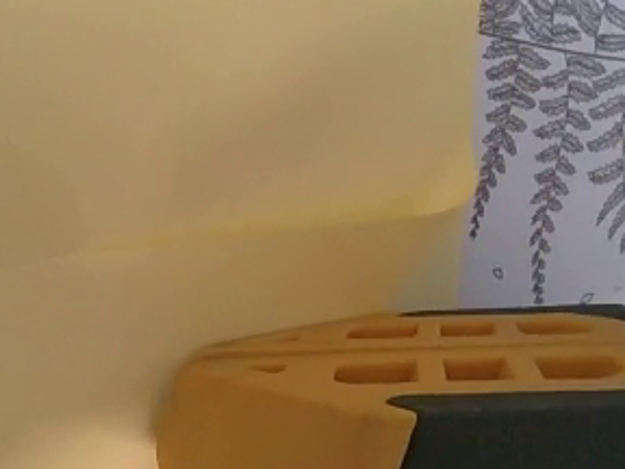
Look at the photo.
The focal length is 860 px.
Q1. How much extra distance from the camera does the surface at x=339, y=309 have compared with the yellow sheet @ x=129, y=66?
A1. The surface at x=339, y=309 is 31 mm farther back.

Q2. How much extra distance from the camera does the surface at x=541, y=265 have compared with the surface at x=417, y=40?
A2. The surface at x=541, y=265 is 33 mm farther back.

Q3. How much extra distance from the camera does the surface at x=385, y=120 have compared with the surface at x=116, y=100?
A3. The surface at x=385, y=120 is 28 mm farther back.

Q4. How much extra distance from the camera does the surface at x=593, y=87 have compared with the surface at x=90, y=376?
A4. The surface at x=593, y=87 is 53 mm farther back.

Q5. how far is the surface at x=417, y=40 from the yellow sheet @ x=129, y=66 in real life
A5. Around 48 mm, point to point.

